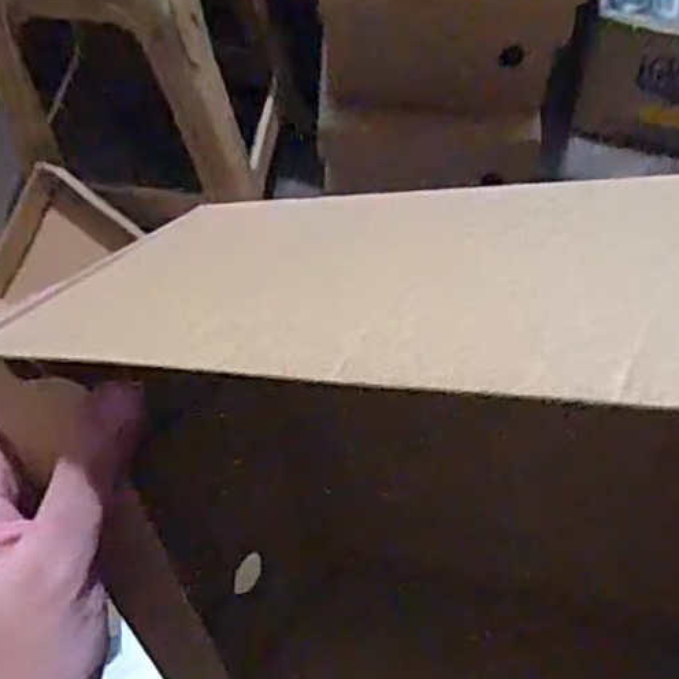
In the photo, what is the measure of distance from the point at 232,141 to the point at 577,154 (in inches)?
24.32

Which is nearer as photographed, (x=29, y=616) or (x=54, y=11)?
(x=29, y=616)

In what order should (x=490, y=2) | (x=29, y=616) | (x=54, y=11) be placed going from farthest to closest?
(x=54, y=11)
(x=490, y=2)
(x=29, y=616)

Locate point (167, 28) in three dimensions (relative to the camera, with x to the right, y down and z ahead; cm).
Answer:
(-18.2, -33.7, 96.5)

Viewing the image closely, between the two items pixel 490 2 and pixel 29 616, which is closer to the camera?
pixel 29 616

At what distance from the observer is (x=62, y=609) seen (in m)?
0.253

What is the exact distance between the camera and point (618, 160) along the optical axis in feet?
4.424

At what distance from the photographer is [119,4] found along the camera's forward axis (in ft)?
3.120

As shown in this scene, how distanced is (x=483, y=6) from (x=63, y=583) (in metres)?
0.598

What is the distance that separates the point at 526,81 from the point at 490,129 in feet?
0.182

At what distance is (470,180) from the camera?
775 millimetres

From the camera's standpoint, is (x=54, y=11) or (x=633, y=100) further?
(x=633, y=100)

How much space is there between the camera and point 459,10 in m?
0.696

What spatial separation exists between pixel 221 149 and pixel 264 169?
16.1cm

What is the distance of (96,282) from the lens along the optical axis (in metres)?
0.295

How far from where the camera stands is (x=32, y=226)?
111.2 centimetres

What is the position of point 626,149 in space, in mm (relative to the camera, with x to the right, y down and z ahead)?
(493, -318, 1326)

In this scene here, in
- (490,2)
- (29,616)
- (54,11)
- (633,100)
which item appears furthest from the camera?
(633,100)

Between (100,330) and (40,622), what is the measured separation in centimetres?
10.1

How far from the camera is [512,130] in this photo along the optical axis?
731 mm

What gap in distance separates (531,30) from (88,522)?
1.892 ft

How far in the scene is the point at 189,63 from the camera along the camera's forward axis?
39.46 inches

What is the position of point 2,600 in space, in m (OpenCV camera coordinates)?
(-0.105, 0.083, 0.251)
